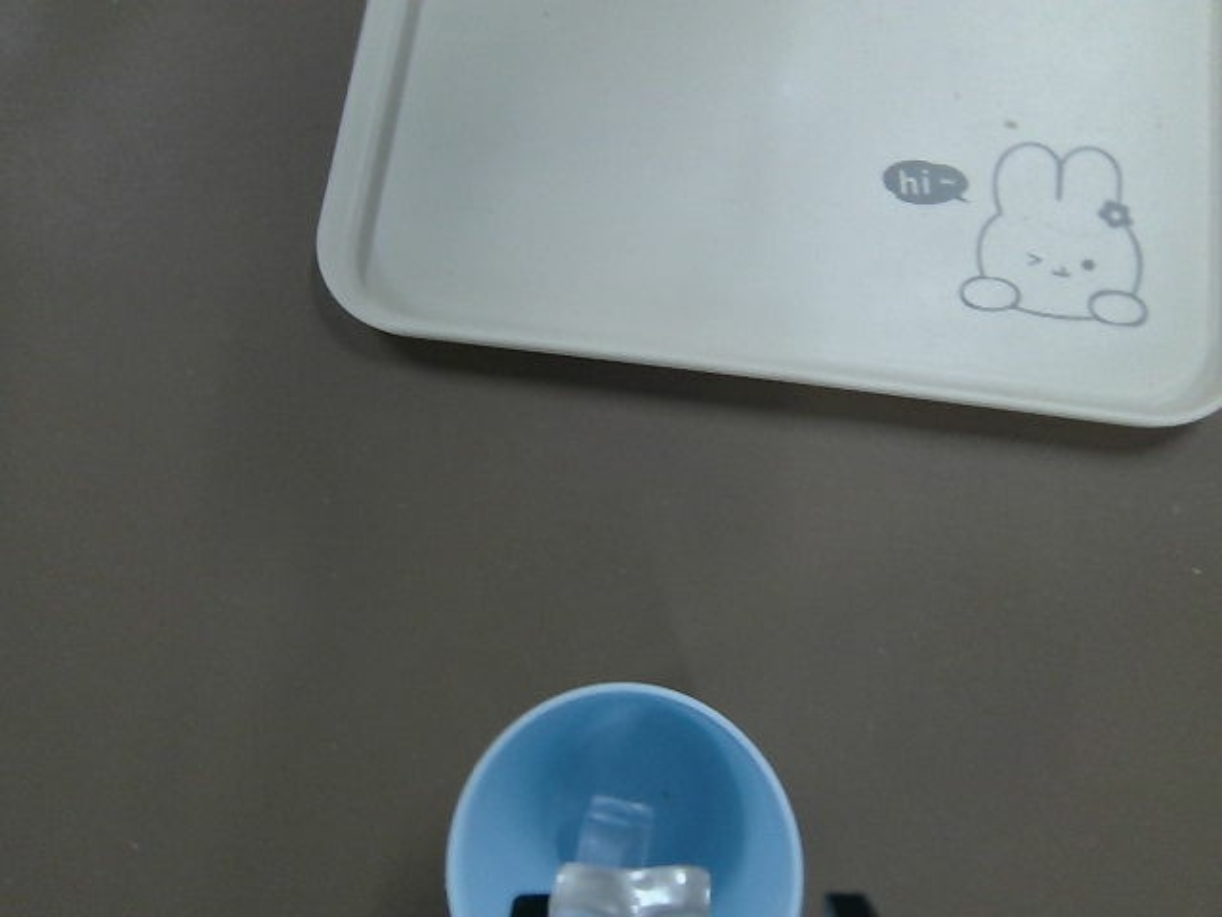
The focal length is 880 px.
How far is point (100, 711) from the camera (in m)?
0.29
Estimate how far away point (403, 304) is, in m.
0.30
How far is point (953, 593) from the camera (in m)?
0.28
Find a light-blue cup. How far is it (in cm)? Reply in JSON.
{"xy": [749, 839], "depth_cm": 22.2}
